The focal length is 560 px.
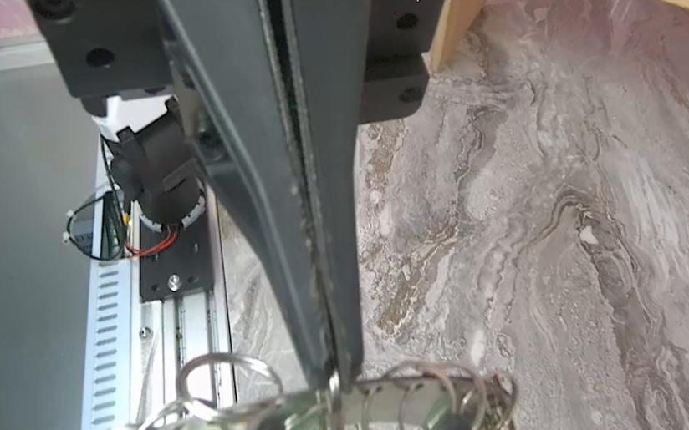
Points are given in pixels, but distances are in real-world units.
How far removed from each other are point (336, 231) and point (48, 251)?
22.79 inches

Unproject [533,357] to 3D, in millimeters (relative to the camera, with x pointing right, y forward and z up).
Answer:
(180, 550, -122)

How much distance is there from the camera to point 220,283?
584 millimetres

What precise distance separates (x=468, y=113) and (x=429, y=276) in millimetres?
224

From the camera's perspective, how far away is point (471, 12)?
2.528 ft

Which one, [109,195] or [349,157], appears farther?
[109,195]

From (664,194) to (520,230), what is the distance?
0.599 feet

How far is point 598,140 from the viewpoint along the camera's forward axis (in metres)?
0.685

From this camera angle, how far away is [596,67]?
753 mm

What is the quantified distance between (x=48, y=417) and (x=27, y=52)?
463 millimetres

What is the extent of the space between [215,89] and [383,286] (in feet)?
1.613

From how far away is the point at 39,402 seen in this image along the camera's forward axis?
0.528 meters

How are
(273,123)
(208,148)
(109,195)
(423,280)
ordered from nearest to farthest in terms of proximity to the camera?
(273,123), (208,148), (423,280), (109,195)

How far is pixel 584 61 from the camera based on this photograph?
0.757 meters

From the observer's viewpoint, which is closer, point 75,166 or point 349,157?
point 349,157

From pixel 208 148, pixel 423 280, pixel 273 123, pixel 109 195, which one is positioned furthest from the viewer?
pixel 109 195

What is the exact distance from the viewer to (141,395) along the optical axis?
0.532 meters

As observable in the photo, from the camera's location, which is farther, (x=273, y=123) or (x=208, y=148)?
(x=208, y=148)

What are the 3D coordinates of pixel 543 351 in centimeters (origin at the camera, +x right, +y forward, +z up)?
(19.1, 55.4, -11.7)

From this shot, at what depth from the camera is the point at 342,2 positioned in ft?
0.369

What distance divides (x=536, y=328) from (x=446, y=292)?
91 millimetres

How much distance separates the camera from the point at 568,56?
76.2 cm

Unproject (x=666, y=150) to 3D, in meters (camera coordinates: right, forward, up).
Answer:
(0.397, 0.678, 0.077)
